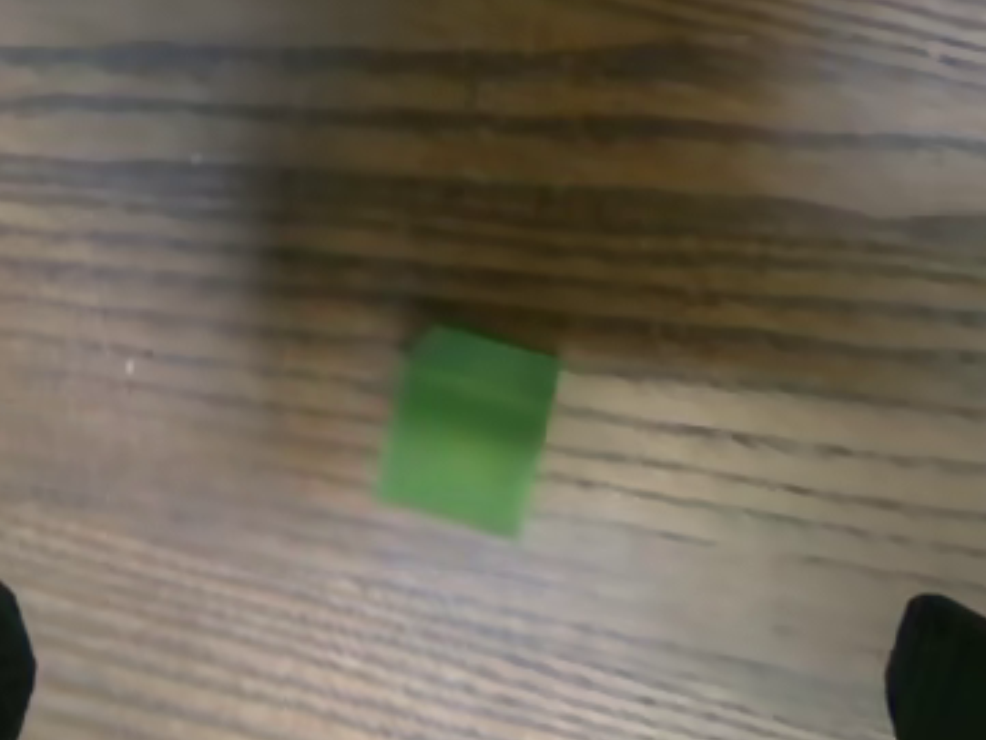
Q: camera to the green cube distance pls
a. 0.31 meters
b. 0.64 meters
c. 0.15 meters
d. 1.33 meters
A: c
